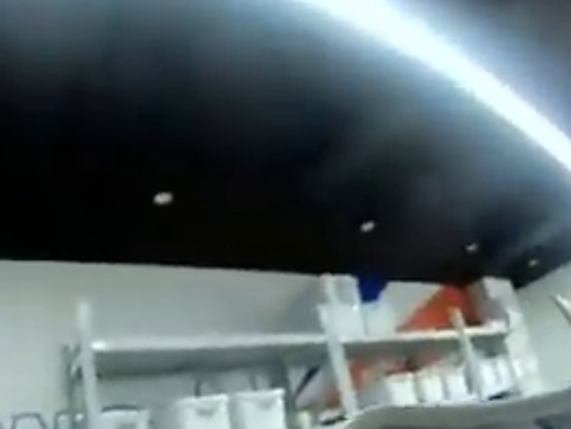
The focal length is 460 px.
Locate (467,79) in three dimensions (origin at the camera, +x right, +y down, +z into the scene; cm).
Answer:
(86.7, -69.5, 210.3)

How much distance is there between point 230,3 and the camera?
1.890 meters

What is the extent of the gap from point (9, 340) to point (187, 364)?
3.529 feet

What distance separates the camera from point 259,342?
8.082 feet

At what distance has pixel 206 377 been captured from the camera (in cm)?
277.9

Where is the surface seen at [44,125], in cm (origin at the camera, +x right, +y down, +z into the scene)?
(-118.3, -49.0, 207.0)

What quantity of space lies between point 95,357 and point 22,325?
703mm

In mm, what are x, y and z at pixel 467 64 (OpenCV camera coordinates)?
(837, -747, 2019)

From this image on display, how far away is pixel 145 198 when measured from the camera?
106.28 inches

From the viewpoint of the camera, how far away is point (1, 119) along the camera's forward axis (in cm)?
193.4

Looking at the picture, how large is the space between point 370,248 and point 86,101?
101.68 inches

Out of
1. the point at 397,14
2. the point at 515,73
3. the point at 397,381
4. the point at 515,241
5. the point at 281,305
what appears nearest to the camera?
the point at 397,14

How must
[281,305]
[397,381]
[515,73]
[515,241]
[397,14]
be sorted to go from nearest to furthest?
[397,14]
[515,73]
[397,381]
[281,305]
[515,241]

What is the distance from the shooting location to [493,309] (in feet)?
15.271

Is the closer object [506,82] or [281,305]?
[506,82]

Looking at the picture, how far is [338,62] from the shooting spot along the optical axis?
229.2cm

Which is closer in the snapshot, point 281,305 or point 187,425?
point 187,425

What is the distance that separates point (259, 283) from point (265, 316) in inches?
11.40

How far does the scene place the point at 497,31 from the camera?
7.171 feet

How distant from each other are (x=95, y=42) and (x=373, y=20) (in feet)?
3.818

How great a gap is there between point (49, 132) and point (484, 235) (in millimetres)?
3773

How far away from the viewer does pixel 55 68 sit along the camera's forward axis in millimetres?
1860

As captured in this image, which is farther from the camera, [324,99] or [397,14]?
[324,99]
